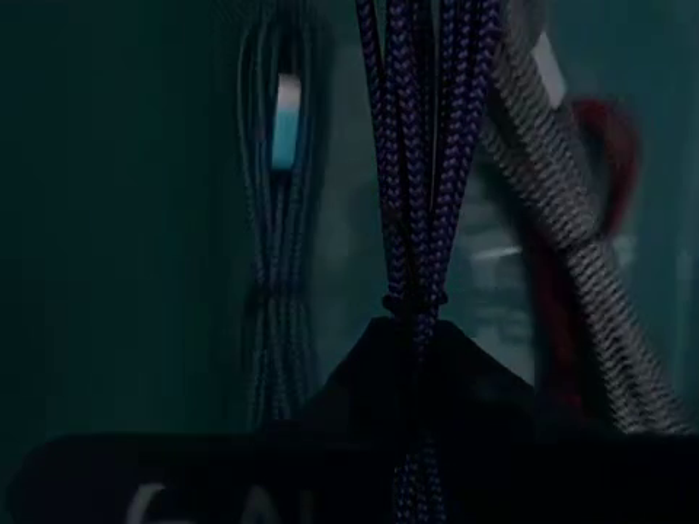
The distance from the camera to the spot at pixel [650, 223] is 0.145m.
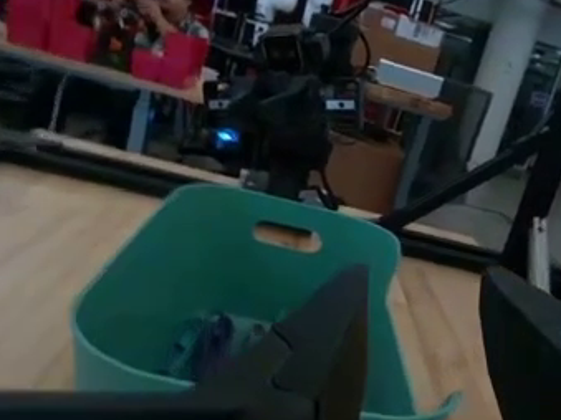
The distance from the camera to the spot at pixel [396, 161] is 2.355m.
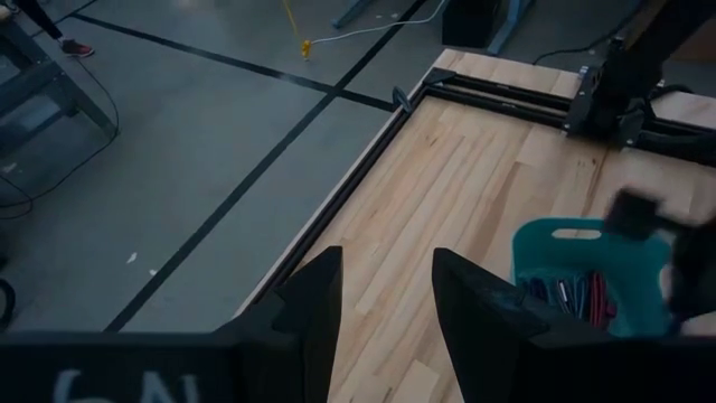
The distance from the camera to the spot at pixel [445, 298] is 0.096m.
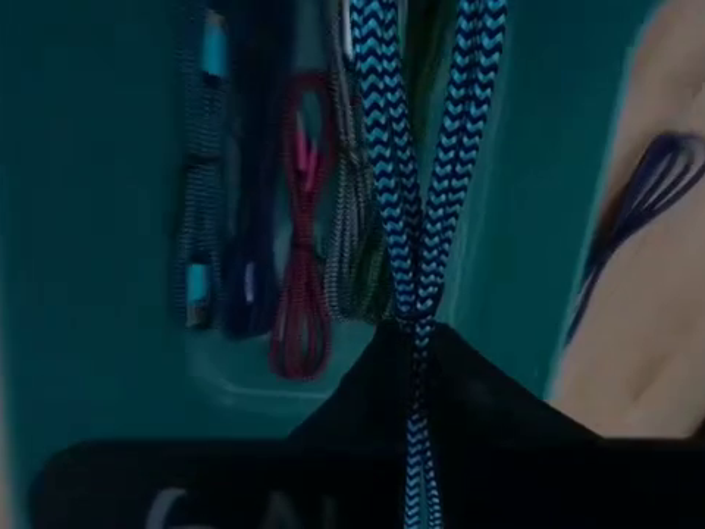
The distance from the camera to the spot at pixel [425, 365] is 0.091m.
